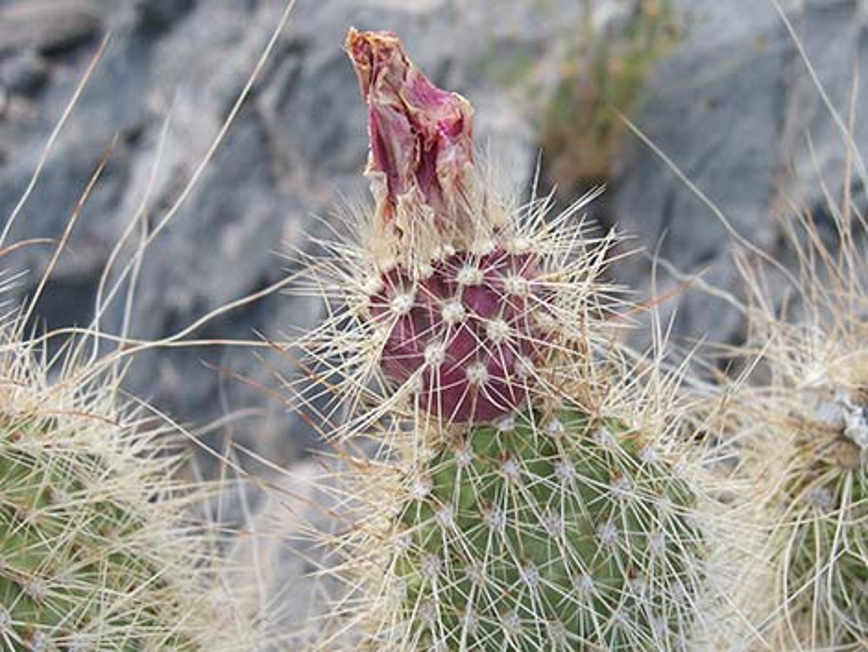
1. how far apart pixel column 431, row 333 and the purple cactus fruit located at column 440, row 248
~1.2cm
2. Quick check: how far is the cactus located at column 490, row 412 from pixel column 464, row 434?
~0.5cm
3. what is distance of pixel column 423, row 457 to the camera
~26.0cm
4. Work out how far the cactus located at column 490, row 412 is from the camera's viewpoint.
~25.6cm
